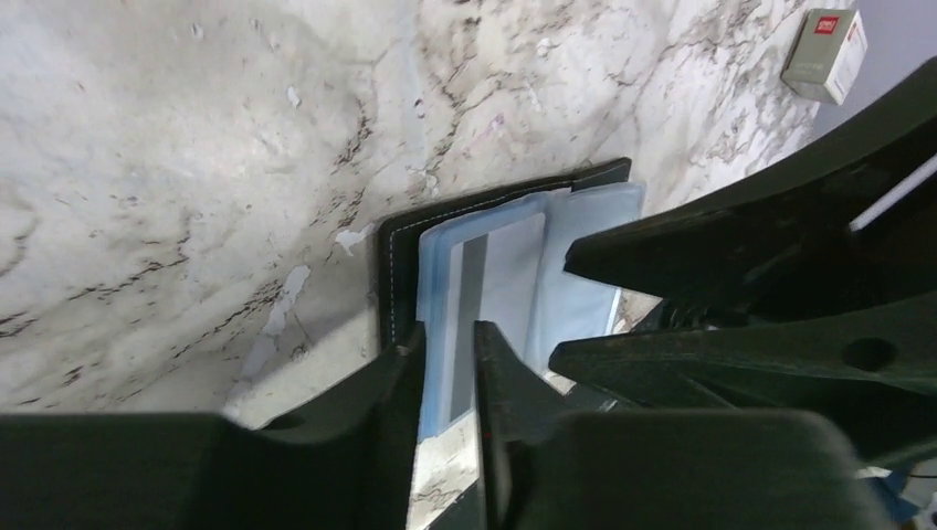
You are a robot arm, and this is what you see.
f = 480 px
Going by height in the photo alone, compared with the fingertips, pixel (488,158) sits higher.
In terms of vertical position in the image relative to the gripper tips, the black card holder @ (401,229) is further up.
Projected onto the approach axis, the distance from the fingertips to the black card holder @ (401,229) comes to 26 mm.
